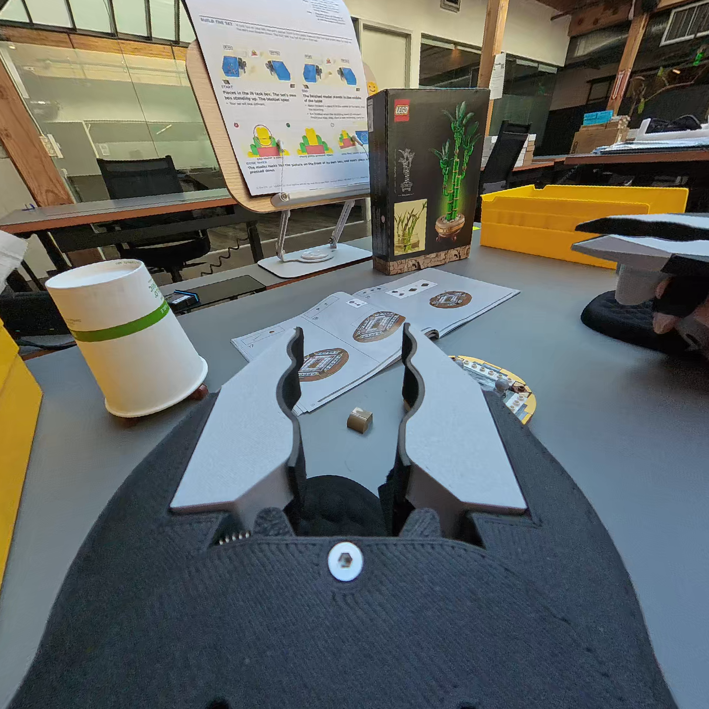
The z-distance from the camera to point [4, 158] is 8.7 ft.
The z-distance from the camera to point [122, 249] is 6.2 ft.
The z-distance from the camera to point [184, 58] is 10.4 ft.
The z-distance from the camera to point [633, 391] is 0.9 ft.
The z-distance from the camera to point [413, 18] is 13.9 ft.
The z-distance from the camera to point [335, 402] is 0.9 ft.
